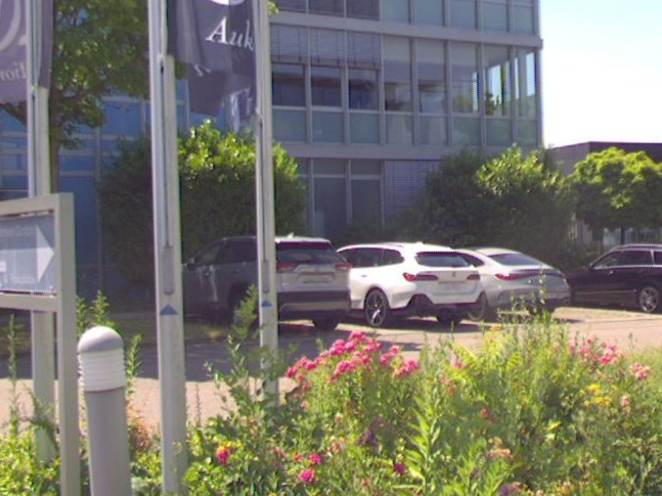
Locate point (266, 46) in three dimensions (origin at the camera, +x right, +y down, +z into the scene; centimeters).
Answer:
(-171, -540, 2817)

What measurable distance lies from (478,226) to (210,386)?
1597 cm

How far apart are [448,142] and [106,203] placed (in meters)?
11.6

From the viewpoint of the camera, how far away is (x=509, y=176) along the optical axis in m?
26.9

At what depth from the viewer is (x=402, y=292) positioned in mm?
17849

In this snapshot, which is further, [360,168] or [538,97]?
[538,97]

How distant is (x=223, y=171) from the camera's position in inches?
901

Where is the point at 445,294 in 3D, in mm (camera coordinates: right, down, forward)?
(2069, 782, 17978)

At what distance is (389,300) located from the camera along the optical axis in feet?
59.2

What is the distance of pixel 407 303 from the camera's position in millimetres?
17804

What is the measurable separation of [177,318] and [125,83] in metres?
11.4

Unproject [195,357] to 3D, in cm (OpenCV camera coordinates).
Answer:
(-187, 150, 1470)

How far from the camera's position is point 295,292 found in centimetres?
1673

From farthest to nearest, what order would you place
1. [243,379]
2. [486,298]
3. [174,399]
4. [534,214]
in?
1. [534,214]
2. [486,298]
3. [243,379]
4. [174,399]

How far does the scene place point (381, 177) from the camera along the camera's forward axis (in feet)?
98.2

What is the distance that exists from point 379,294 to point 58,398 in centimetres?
830

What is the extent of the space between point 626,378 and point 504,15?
84.9 feet

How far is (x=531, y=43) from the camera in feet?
106

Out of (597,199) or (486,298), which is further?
(597,199)

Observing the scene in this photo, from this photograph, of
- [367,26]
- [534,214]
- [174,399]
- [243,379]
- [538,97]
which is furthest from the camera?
[538,97]

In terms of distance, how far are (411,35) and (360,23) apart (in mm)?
1712

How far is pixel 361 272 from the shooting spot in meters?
19.0
